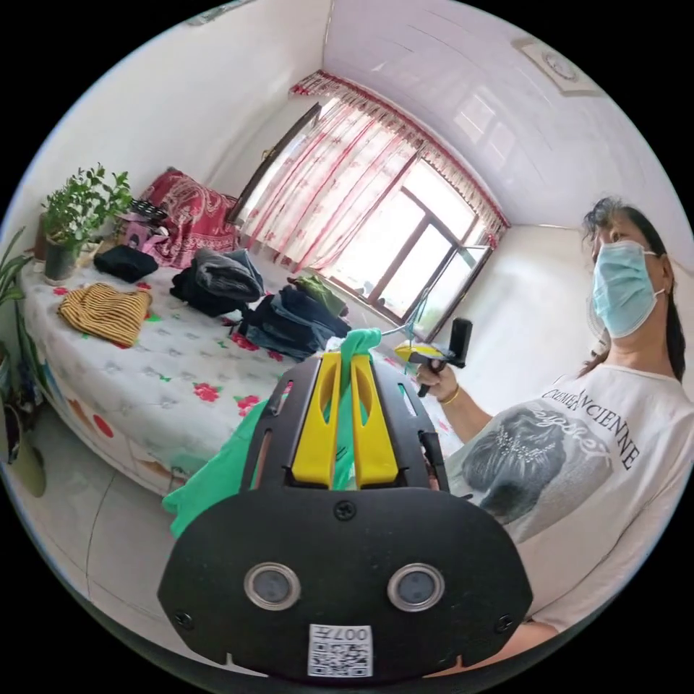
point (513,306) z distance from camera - 7 feet.
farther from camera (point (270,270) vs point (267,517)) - Point (270,270).
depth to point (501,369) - 7 feet.
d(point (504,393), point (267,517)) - 9 feet.
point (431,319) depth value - 10 feet.
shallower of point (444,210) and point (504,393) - Point (504,393).
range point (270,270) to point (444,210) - 9 feet.
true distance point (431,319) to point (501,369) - 4 feet.
